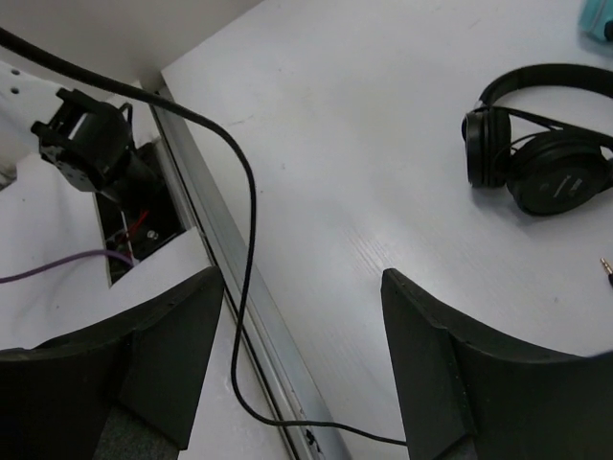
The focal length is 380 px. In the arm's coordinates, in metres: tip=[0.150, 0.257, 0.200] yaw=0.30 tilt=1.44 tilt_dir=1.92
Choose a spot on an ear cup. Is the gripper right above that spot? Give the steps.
Ear cup: at (560, 168)
Spot straight below the gripper: (391, 370)
Offset right in the picture ≈ 0.148 m
Offset up in the picture ≈ 0.121 m
Picture right, in the arm's axes = (cos(yaw), sin(yaw)) = (cos(0.30), sin(0.30)) = (0.955, 0.296)
Picture up, in the arm's axes = (-sin(yaw), cos(yaw)) = (-0.296, 0.955)
Move = offset right × picture right + offset up × picture up = 0.148 × (0.955, 0.296) + 0.121 × (-0.296, 0.955) = (0.106, 0.159) m
Target = tip + move = (0.150, 0.257) + (0.106, 0.159) = (0.256, 0.416) m
Length of the move = √(0.106² + 0.159²) = 0.191 m
Lined up (within 0.02 m)? 0.191 ≥ 0.02, so no
